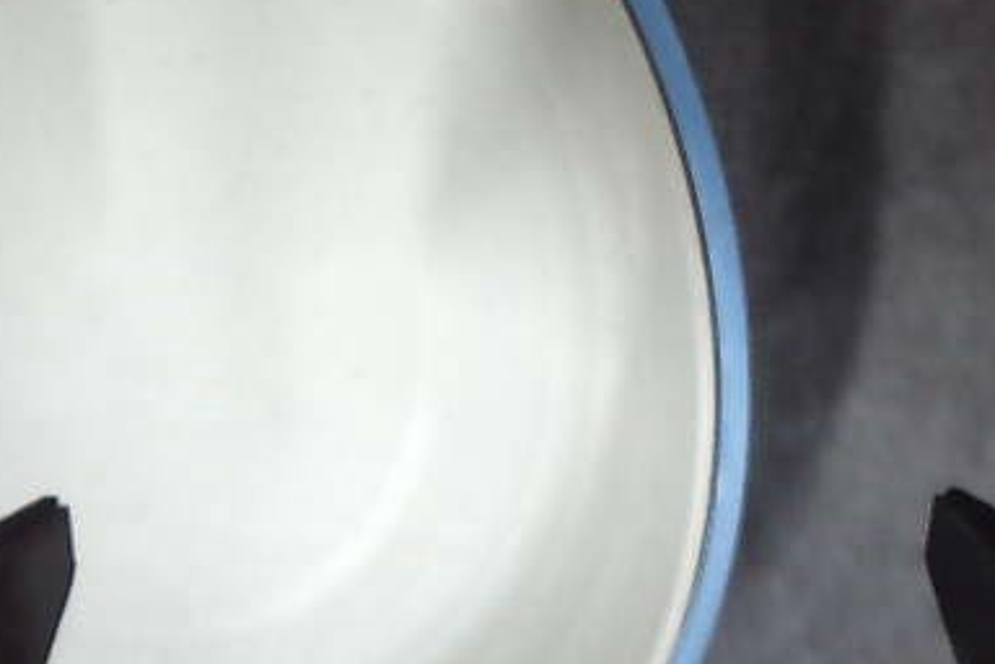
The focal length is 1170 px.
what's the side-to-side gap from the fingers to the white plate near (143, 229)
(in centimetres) left 5.7
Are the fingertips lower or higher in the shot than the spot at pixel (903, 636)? higher
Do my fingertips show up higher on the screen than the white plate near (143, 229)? no
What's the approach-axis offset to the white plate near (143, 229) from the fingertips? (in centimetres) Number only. 6.9
